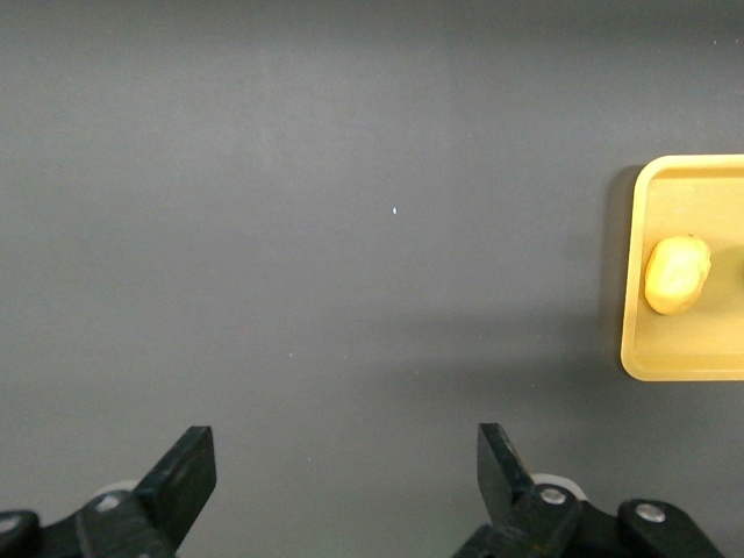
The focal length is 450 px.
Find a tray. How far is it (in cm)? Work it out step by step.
Location: (688, 194)
Opposite edges: (682, 156), (682, 379)
Size in the image = 379 - 156 = 223 px
True size ≈ 26.4 cm
Distance from the camera = focal length * true size / size in the image = 450 * 26.4 / 223 = 53.3 cm
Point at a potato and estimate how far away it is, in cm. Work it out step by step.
Location: (678, 267)
Opposite edges: (660, 313), (691, 235)
Size in the image = sqrt((691 - 660)^2 + (313 - 235)^2) = 84 px
True size ≈ 9.3 cm
Distance from the camera = focal length * true size / size in the image = 450 * 9.3 / 84 = 49.8 cm
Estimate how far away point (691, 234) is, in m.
0.536
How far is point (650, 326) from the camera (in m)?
0.555
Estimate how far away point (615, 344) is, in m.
0.565
